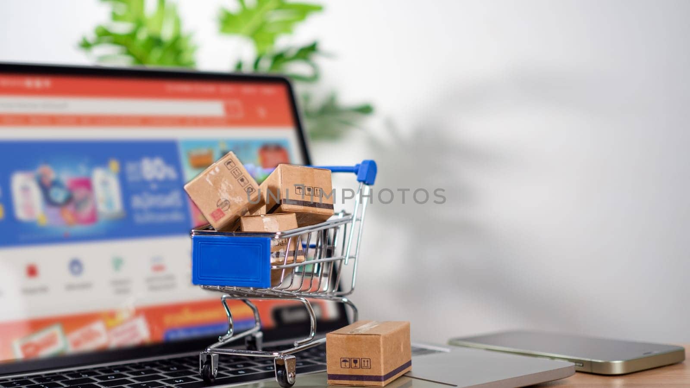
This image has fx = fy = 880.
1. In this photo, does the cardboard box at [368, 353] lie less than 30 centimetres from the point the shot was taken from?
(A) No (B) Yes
A
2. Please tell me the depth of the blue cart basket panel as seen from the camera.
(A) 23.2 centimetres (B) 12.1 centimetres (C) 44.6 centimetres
C
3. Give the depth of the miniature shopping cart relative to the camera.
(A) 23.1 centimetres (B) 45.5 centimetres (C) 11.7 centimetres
B
